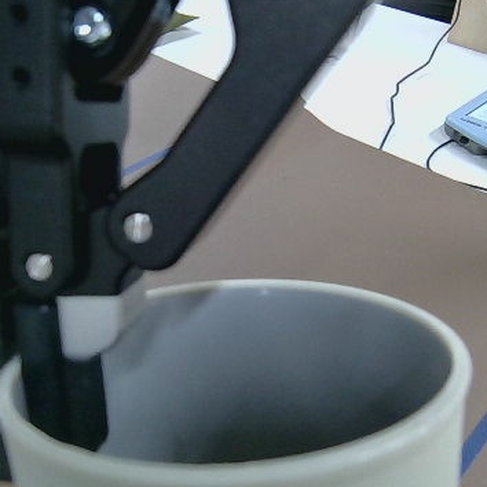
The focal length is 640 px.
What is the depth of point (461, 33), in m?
1.150
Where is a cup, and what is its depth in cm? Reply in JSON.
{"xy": [274, 469], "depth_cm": 9.3}
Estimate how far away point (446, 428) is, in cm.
10.7
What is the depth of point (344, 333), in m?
0.149
